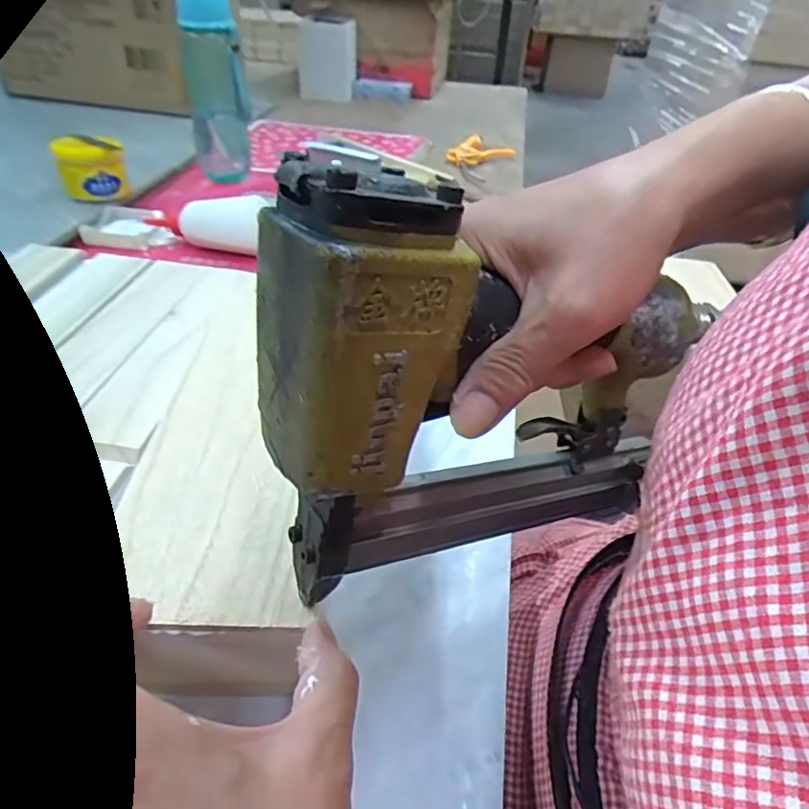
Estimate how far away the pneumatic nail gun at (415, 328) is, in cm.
23.4
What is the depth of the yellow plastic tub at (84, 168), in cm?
73.5
